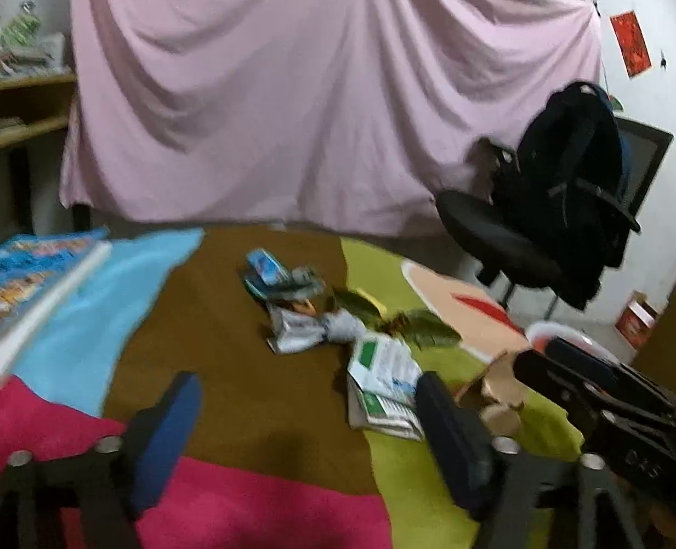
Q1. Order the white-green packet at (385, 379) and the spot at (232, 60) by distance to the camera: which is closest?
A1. white-green packet at (385, 379)

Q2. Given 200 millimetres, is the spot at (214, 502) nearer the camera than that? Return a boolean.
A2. true

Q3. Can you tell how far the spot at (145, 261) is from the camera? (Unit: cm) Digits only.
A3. 27.6

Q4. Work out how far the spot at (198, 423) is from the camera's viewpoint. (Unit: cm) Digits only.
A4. 14.8

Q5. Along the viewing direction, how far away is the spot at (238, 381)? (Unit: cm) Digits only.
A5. 18.0

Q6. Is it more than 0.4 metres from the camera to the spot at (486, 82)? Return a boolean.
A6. true

